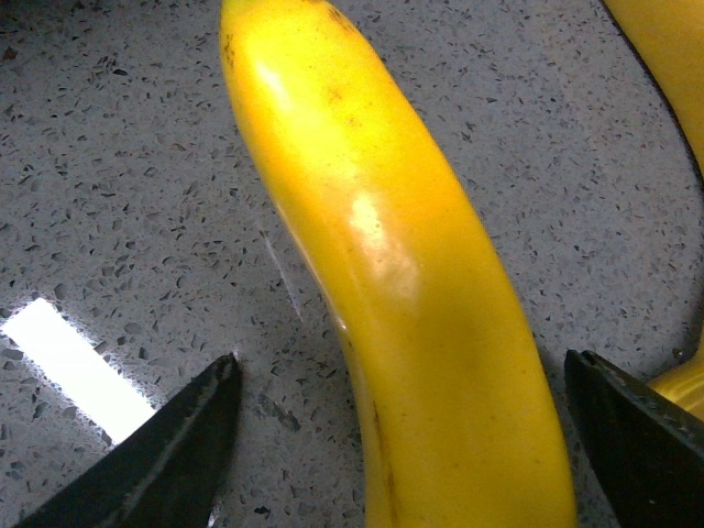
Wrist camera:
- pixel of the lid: no lid in this image
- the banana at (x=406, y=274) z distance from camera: 7.5 centimeters
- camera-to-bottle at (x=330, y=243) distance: not visible
